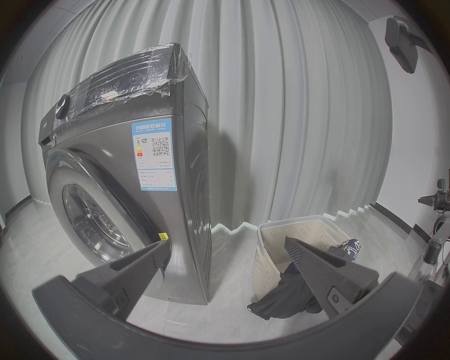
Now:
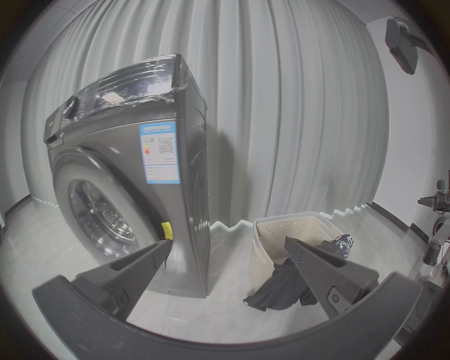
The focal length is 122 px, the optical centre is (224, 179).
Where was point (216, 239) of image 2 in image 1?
[218, 242]
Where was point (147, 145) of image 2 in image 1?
[139, 146]
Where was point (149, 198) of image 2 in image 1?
[145, 206]
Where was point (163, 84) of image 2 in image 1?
[158, 75]
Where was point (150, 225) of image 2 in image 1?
[144, 237]
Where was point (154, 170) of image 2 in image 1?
[148, 175]
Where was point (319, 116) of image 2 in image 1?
[324, 116]
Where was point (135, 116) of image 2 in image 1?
[126, 114]
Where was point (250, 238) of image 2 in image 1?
[253, 242]
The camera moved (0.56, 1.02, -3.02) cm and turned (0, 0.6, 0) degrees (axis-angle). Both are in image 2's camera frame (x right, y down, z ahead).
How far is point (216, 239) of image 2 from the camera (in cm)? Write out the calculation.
Same point in image 1: (218, 242)
Lens distortion: too large to triangulate
Depth ≈ 82.8 cm
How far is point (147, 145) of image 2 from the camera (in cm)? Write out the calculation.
Same point in image 1: (139, 146)
Lens distortion: too large to triangulate
Depth ≈ 19.0 cm
